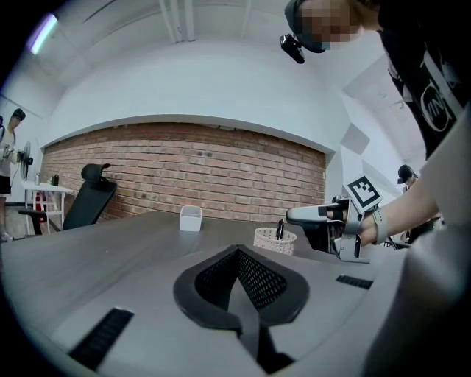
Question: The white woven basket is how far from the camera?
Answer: ~7.7 inches

